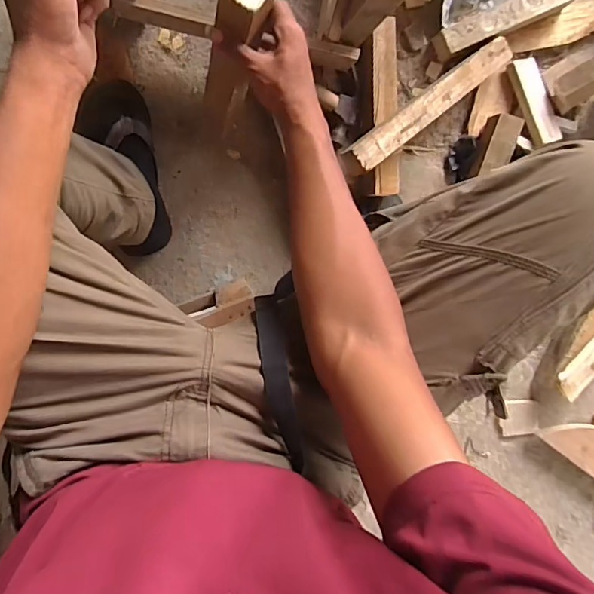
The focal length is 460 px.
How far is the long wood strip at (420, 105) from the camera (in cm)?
74.5
